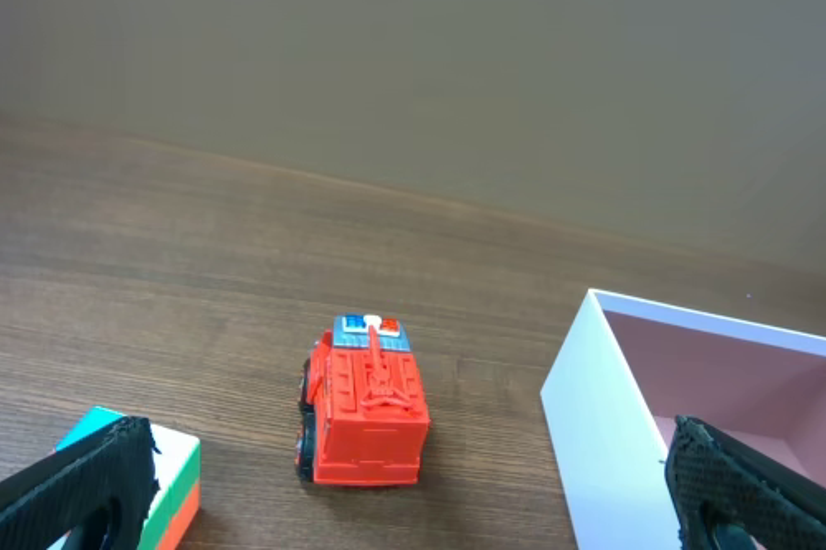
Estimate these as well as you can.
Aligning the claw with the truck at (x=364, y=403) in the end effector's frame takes 1 inch to the left and 4 inches down.
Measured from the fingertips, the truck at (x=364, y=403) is 6 inches away.
